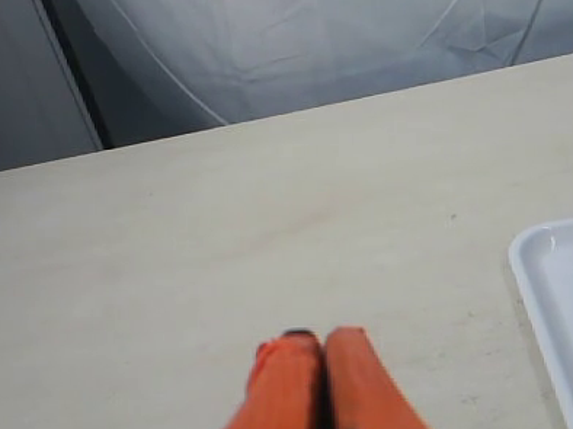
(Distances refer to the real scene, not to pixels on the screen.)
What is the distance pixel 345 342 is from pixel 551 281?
34.0 centimetres

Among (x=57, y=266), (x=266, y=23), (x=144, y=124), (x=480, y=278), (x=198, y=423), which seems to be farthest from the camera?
(x=144, y=124)

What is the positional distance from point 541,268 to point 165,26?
50.8 cm

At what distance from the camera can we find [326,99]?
0.800m

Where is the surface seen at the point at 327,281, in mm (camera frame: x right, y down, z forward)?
(27, 44, 470)

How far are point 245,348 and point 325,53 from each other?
43.2cm

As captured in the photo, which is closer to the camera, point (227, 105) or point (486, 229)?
point (486, 229)

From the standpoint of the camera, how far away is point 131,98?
0.865 meters

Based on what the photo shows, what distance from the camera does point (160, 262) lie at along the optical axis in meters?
0.534

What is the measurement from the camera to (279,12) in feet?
2.466

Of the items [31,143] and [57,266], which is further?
[31,143]

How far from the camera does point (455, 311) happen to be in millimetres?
419

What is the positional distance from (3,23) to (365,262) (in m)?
0.586

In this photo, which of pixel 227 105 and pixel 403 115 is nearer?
pixel 403 115

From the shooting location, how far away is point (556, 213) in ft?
1.571

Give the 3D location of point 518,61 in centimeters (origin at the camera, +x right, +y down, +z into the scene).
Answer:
(25.4, -16.7, 77.4)

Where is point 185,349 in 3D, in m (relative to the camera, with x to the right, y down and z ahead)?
(-0.062, 0.083, 0.444)

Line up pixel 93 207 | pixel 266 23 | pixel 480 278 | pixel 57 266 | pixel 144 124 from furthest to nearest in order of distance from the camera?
pixel 144 124
pixel 266 23
pixel 93 207
pixel 57 266
pixel 480 278

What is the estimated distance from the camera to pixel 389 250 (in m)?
0.484

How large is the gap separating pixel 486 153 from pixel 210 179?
24.0 centimetres

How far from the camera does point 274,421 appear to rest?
8.7 cm

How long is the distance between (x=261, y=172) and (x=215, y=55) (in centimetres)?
21.5

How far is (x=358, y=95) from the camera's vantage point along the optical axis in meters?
0.797
